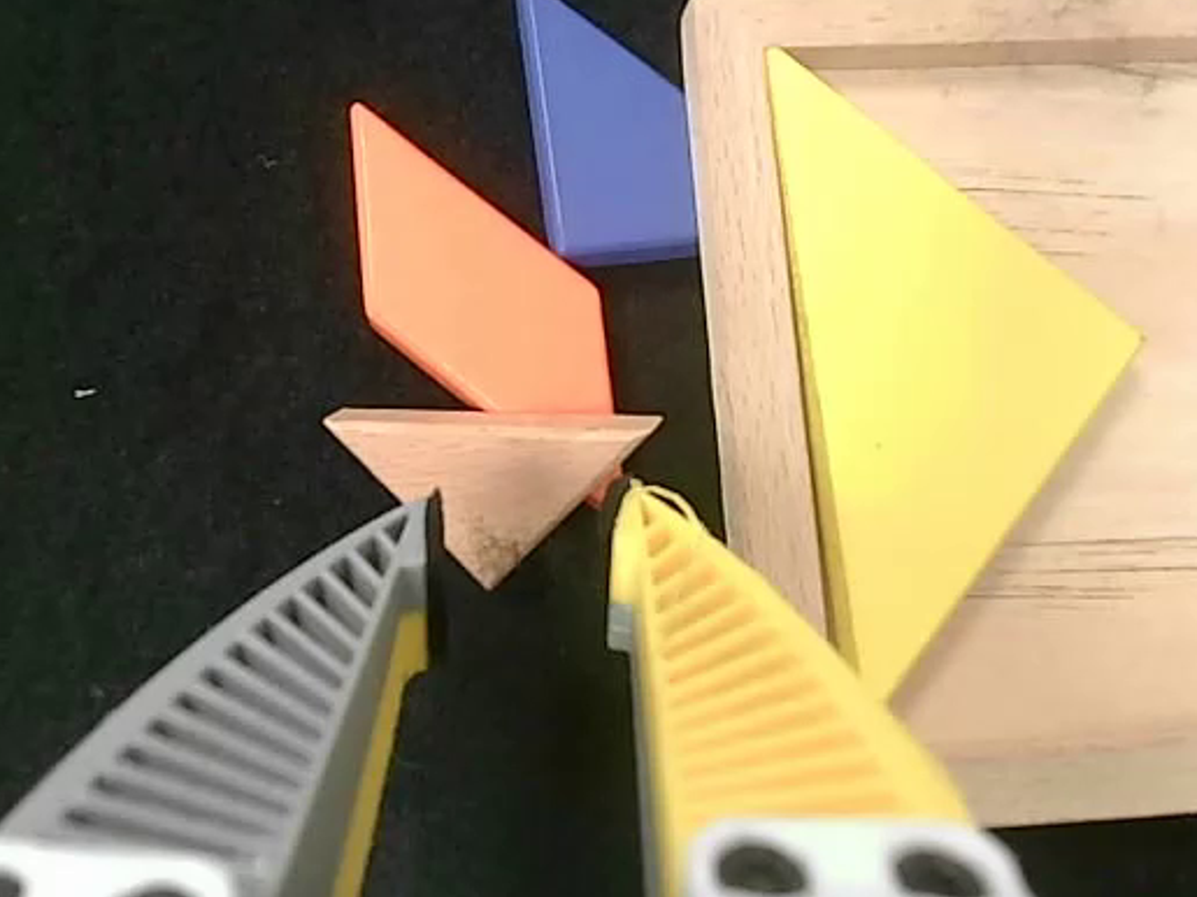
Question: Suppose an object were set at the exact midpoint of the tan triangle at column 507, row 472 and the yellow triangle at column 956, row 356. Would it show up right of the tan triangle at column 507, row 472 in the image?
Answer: Yes

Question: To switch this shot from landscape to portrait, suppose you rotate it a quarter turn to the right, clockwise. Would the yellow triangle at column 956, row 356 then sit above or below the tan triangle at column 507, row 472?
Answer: Below

